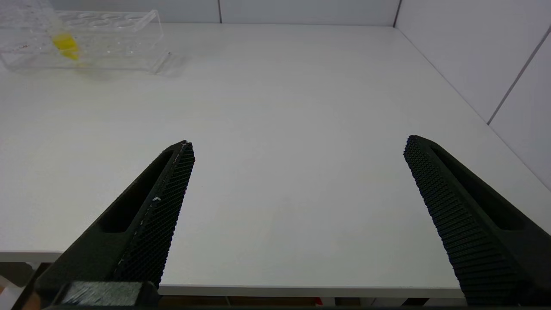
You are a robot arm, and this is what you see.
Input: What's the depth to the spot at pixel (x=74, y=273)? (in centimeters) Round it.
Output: 6 centimeters
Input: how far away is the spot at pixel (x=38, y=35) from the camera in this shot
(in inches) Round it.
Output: 18 inches
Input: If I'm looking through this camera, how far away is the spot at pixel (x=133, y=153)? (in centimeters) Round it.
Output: 33 centimeters
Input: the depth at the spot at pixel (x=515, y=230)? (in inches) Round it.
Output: 3 inches
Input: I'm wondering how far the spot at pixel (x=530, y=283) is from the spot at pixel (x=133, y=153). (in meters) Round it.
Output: 0.36 meters
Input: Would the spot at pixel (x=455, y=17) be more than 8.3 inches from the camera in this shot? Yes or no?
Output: Yes
